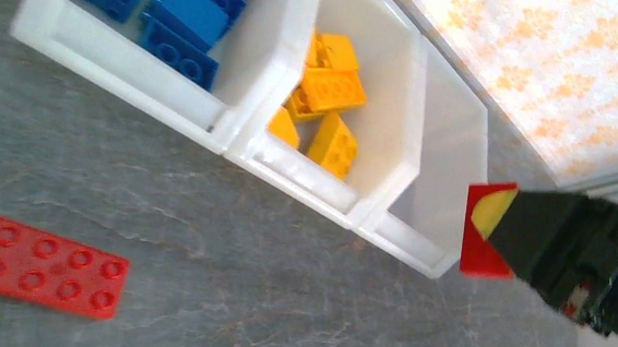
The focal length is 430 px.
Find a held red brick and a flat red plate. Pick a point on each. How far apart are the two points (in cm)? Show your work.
Held red brick: pixel (483, 258), depth ≈ 27.6 cm
Flat red plate: pixel (48, 270), depth ≈ 19.9 cm
Gap in the image plane ≈ 23.5 cm
Depth gap = 27.6 − 19.9 = 7.7 cm
Straight-line distance = √(gap in the image plane² + depth gap²) = √(23.5² + 7.7²) = 24.7 cm
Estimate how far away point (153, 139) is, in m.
0.269
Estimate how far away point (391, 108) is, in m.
0.344
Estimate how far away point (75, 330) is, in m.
0.219
